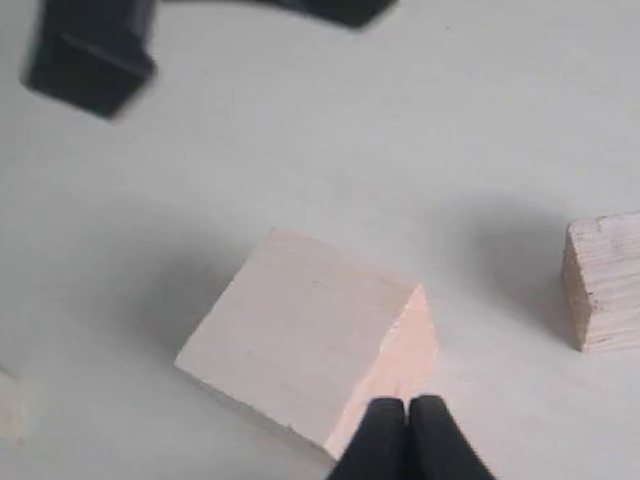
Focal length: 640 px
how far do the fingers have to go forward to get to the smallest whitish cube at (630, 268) approximately 17.6 cm
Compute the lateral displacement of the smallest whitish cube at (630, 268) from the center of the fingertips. right 10.7 cm
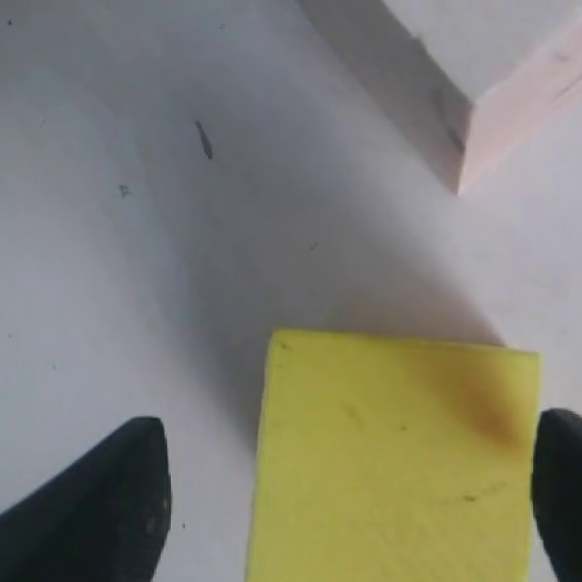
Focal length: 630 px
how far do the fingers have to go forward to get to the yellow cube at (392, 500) approximately 0.9 cm
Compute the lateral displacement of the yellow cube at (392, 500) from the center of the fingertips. right 0.9 cm
